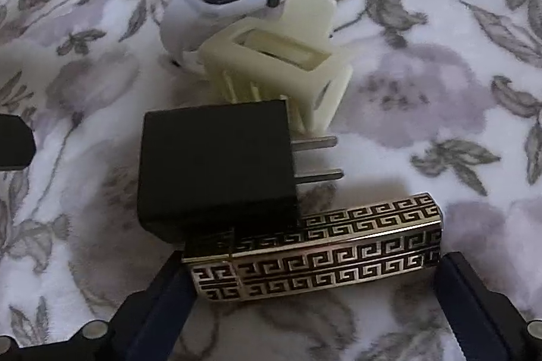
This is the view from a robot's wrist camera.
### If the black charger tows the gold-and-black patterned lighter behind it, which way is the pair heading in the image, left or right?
left

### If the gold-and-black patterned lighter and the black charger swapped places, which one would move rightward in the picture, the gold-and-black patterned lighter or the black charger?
the black charger

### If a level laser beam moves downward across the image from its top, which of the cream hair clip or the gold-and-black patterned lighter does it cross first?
the cream hair clip

